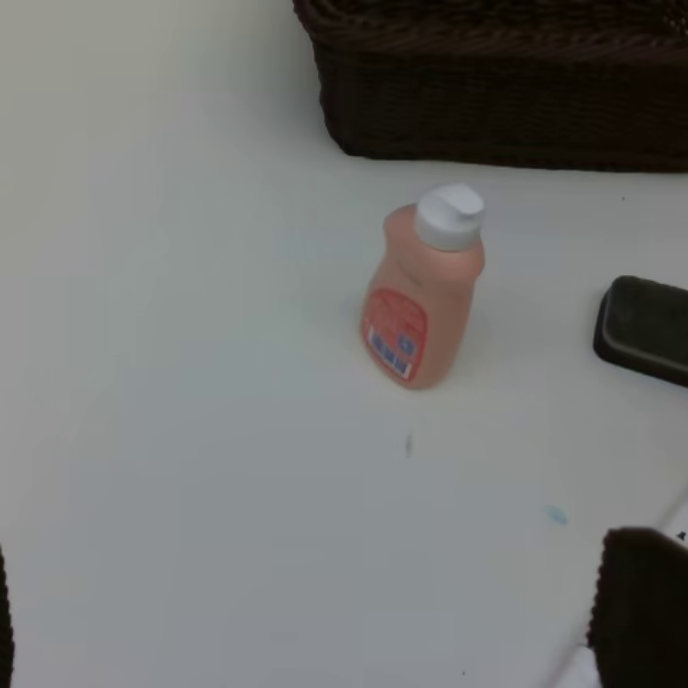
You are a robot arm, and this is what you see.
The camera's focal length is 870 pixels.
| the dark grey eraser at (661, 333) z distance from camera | 17.2 inches |
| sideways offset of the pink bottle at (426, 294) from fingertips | Right 2.4 inches |
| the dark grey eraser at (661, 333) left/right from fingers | Right 7.4 inches |
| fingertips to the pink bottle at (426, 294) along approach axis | 9.5 inches |
